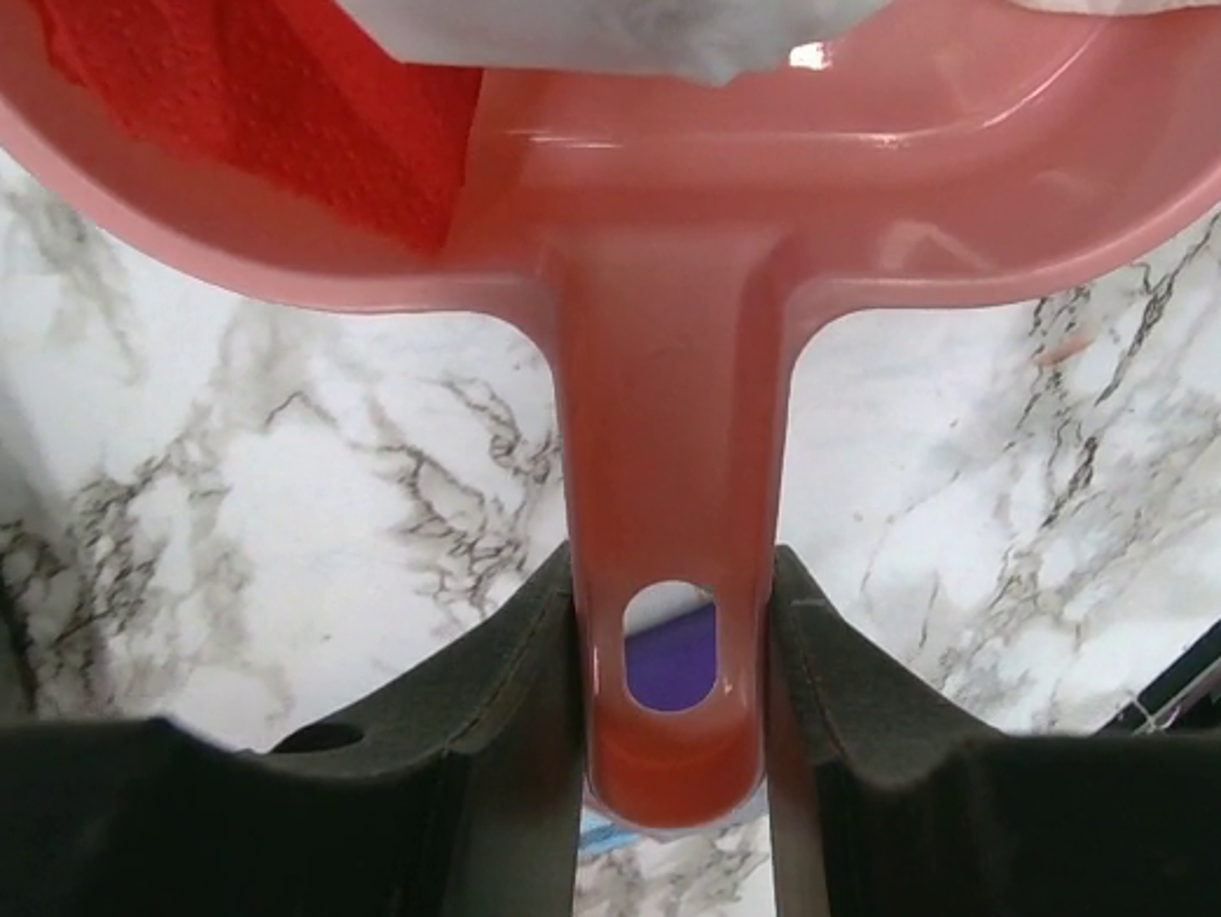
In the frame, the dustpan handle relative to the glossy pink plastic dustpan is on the left.
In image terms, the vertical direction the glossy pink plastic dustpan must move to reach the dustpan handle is down.
